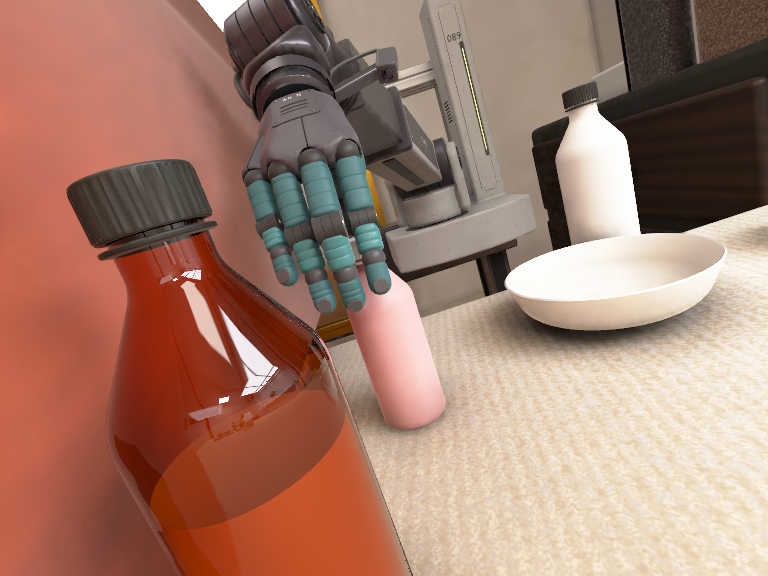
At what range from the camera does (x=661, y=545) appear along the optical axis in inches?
6.35

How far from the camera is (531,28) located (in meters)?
2.285

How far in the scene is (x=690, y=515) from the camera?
6.65 inches

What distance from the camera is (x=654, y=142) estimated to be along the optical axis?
90.6 cm

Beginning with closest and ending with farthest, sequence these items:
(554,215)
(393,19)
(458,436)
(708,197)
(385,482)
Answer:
(385,482), (458,436), (708,197), (554,215), (393,19)

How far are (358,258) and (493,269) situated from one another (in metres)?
0.973

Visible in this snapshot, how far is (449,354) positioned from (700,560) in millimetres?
248

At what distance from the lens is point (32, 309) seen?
12.3 centimetres

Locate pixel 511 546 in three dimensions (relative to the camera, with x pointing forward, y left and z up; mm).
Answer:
(181, -61, -123)

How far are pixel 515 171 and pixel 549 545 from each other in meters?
2.573

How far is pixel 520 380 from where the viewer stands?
0.307 metres

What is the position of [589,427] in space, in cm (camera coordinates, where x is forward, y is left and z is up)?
(23.6, -12.8, -8.7)

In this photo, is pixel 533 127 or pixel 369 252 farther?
pixel 533 127

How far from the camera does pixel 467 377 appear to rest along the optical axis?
33.6cm

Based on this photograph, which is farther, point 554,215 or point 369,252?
point 554,215

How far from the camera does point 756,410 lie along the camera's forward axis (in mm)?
210

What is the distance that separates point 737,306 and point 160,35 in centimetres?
51.2

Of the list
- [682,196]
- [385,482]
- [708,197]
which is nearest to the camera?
[385,482]

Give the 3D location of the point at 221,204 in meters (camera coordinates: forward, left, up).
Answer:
(0.304, 0.130, 0.067)

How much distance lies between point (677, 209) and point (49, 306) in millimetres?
1135

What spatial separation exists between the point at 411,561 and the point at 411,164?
2.013 ft

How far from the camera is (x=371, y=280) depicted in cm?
21.8

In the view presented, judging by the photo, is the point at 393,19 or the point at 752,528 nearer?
the point at 752,528
